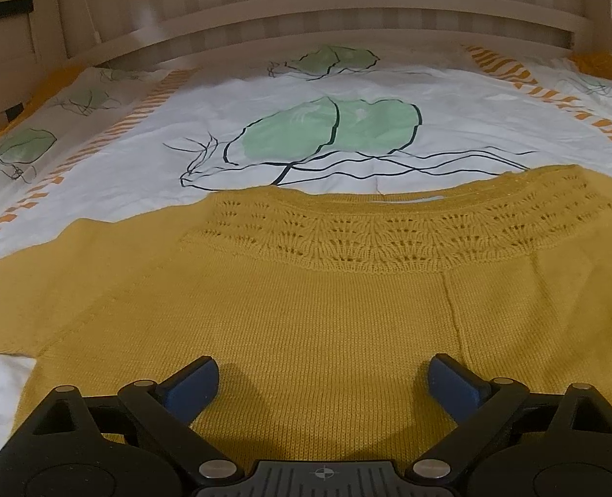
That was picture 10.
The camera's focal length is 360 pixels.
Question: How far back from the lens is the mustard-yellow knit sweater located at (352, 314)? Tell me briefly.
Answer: Around 0.145 meters.

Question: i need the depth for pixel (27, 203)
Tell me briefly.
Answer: It's roughly 0.379 meters from the lens.

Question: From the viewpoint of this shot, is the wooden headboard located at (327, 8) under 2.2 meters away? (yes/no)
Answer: Yes

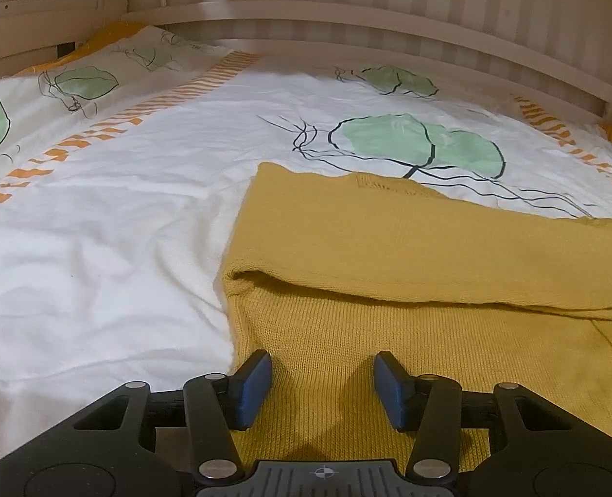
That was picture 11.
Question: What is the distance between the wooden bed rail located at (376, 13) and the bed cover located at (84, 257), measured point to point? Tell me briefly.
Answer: ~1.072 meters

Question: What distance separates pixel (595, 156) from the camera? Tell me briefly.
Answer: About 0.566 meters from the camera.

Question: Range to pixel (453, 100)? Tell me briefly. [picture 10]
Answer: Pixel (453, 100) sits about 0.440 meters away.

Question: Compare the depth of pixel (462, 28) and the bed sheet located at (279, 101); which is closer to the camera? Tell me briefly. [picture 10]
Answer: The bed sheet located at (279, 101) is closest.

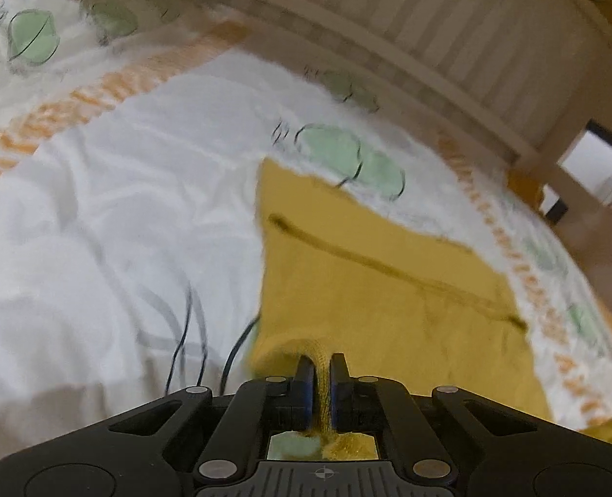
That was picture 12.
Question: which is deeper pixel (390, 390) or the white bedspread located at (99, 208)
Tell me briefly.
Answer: Looks like the white bedspread located at (99, 208).

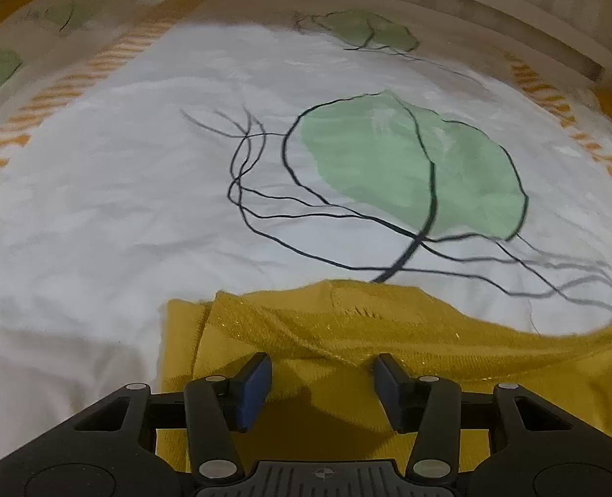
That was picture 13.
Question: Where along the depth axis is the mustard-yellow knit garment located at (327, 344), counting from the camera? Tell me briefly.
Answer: Depth: 0.150 meters.

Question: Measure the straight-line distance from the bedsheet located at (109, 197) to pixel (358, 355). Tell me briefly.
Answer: It comes to 0.190 meters.

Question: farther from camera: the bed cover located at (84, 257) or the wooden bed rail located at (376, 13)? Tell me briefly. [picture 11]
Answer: The wooden bed rail is the more distant one.

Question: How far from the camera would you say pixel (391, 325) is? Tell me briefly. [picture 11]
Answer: Roughly 0.144 meters from the viewpoint.

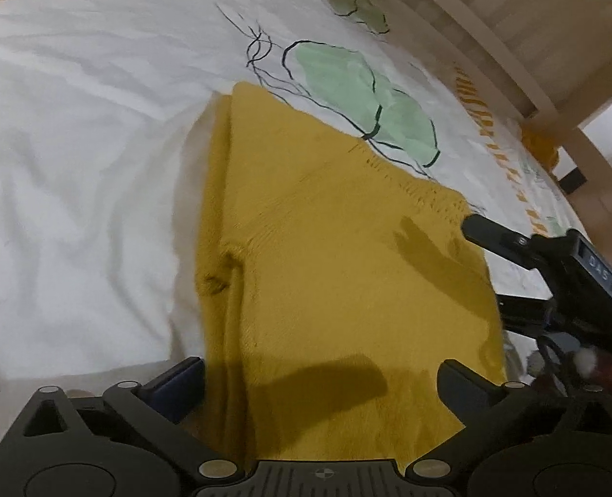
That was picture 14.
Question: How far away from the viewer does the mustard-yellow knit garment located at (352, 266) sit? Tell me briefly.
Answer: Close to 0.166 meters.

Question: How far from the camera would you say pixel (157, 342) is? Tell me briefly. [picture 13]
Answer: I'd estimate 0.146 meters.

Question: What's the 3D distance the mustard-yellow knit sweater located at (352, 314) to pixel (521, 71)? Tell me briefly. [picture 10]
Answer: About 0.784 meters apart.

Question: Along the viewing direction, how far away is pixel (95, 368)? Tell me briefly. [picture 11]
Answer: Somewhere near 0.112 meters.

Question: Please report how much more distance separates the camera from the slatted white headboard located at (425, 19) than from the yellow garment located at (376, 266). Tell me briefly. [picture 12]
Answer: It's 0.674 meters deeper.

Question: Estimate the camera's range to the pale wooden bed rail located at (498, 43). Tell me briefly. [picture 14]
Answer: It's about 0.920 meters away.

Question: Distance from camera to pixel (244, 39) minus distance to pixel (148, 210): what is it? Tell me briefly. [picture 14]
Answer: About 0.187 meters further away.

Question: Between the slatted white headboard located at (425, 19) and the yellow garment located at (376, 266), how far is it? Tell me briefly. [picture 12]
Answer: I get 1.150 meters.

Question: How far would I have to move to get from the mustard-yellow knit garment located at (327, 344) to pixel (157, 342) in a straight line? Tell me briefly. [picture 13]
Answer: 0.075 meters

